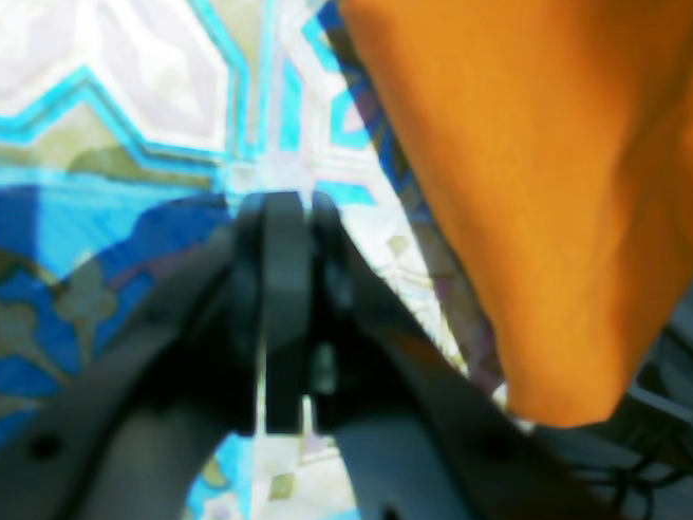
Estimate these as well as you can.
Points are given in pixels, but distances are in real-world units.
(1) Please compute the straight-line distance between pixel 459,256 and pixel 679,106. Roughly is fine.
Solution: 0.11 metres.
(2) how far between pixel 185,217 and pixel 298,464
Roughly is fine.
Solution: 0.08 metres.
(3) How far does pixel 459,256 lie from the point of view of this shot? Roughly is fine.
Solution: 0.17 metres.
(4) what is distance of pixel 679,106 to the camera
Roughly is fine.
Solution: 0.21 metres.
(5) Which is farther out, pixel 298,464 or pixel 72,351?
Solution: Pixel 298,464.
